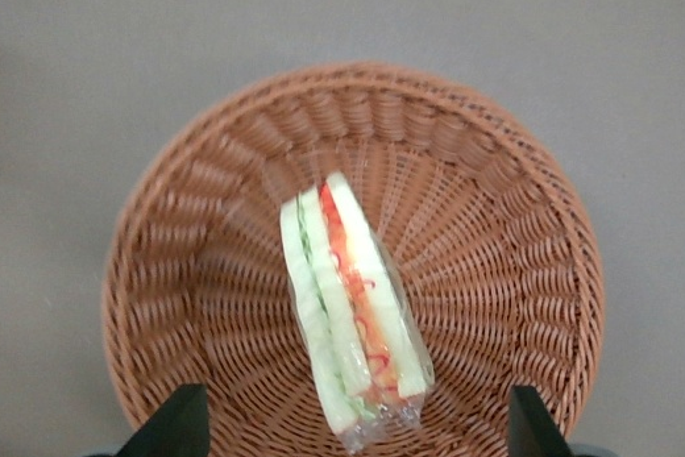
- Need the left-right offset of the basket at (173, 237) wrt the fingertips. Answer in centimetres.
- Should be 12.6 cm left.
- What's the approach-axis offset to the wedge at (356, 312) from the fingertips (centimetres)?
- The wedge at (356, 312): 8.4 cm.
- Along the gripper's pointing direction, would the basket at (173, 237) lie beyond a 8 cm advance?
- yes
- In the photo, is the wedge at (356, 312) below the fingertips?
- No.
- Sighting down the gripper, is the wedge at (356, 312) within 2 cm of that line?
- yes
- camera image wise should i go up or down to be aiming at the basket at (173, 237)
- Up, in the camera frame.
